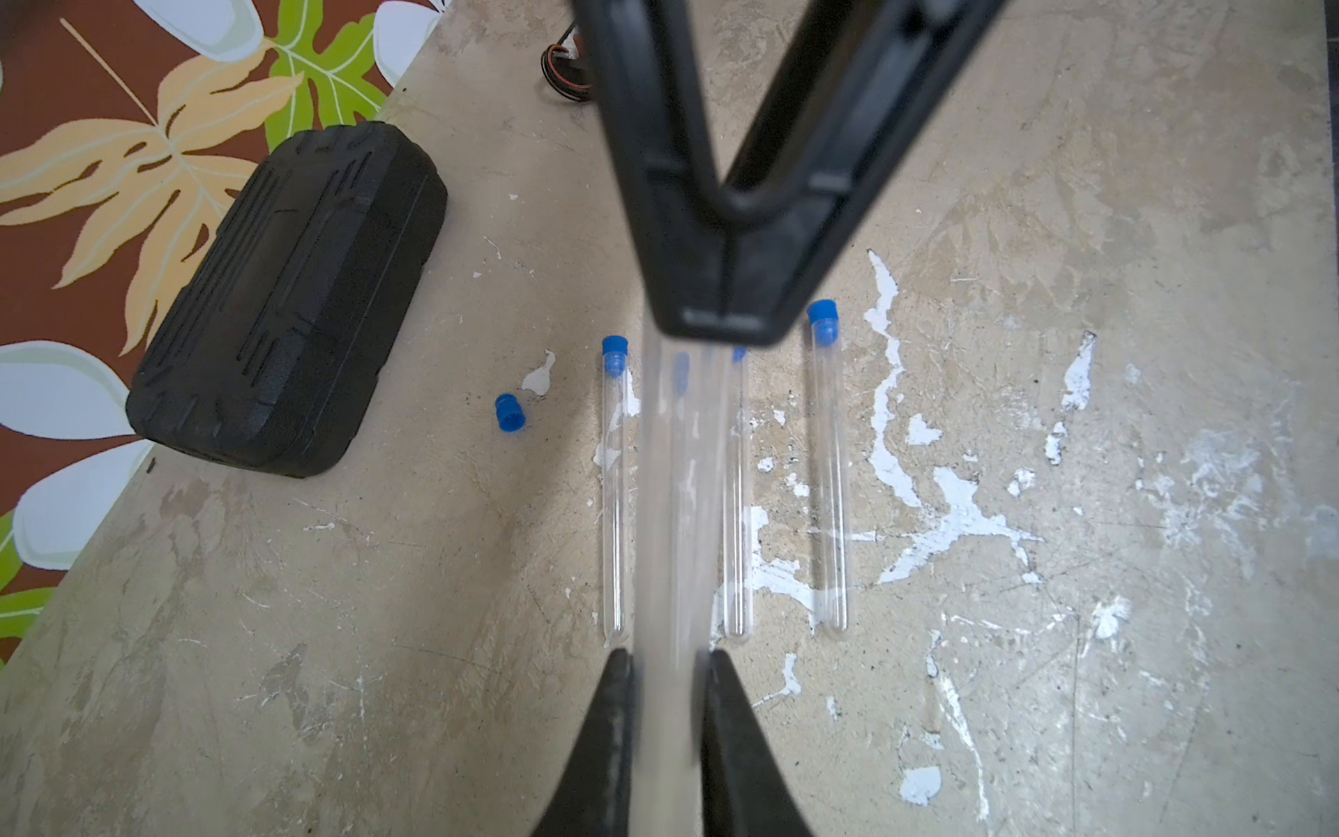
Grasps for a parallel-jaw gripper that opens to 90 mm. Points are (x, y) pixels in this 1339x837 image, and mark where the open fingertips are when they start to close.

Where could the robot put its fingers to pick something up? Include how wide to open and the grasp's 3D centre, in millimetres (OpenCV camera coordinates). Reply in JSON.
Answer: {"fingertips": [[487, 429], [538, 398]], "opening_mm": 37, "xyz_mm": [-99, 1, 301]}

